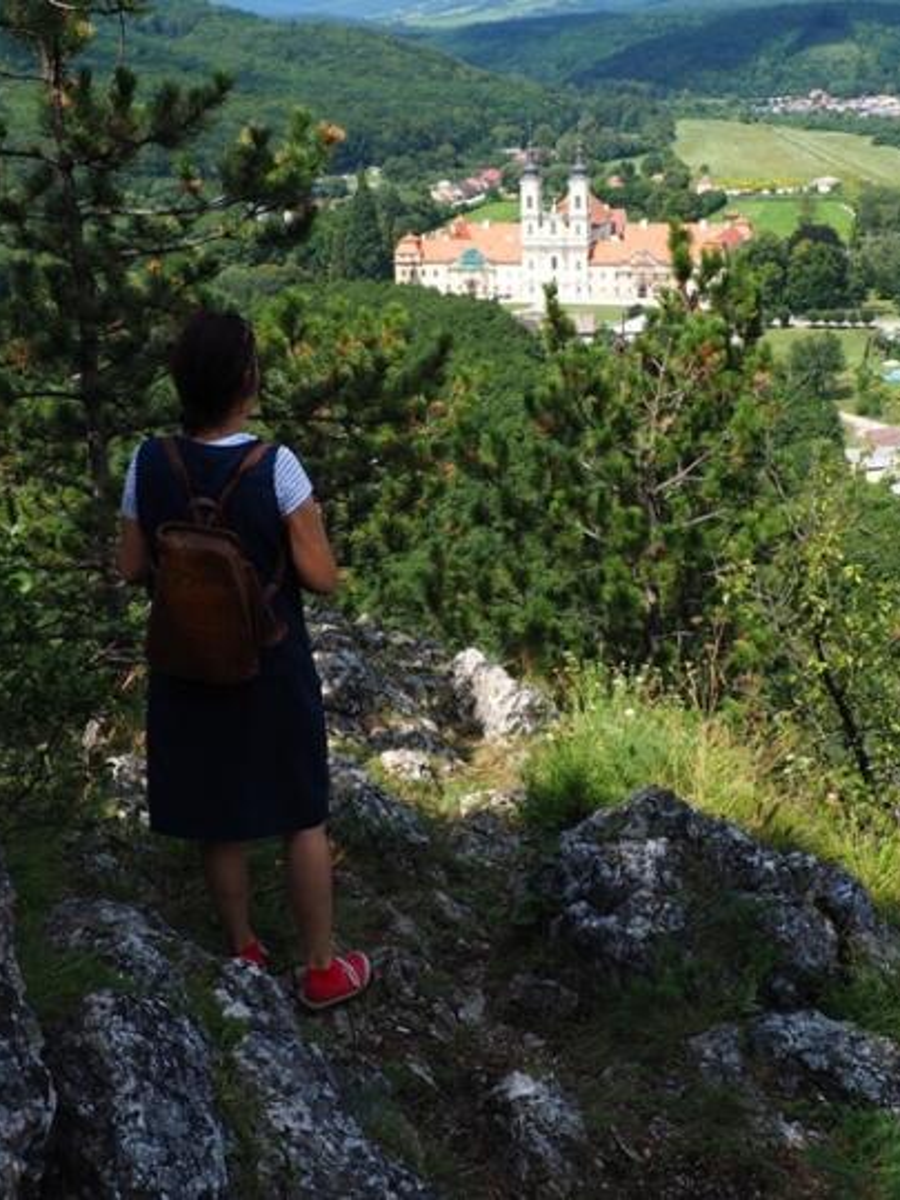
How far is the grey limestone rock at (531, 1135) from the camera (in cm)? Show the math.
Endpoints: (513, 1070), (568, 1199)
Real span ≈ 35.0 cm
Span in the image = √((568 - 513)² + (1199 - 1070)²) = 140 px
Focal length ≈ 1330 px
Distance from the camera = focal length × real span / span in the image = 1330 × 35.0 / 140 = 332.5 cm
